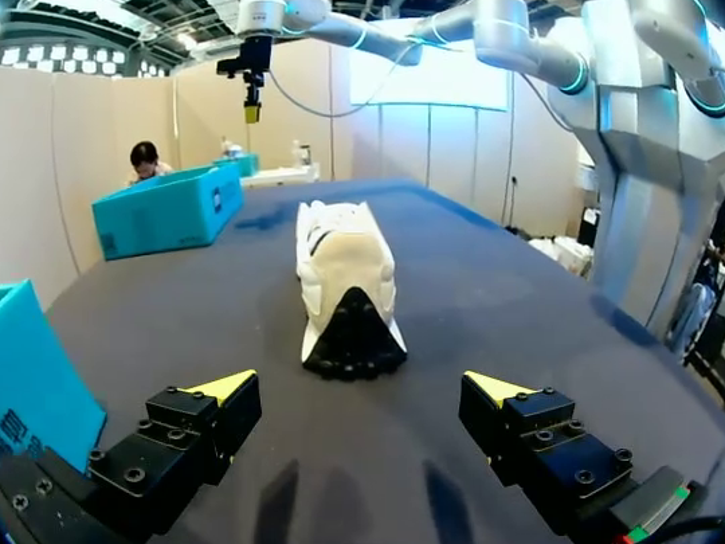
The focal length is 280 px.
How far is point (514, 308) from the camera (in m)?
0.32
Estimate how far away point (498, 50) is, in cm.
38.3
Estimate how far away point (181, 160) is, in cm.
236.4
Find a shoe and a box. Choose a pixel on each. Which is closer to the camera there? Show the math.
Shoe: pixel (345, 265), depth: about 19.7 cm
Box: pixel (172, 211), depth: about 46.1 cm
Compare the depths: 19.7 < 46.1
Closer: shoe
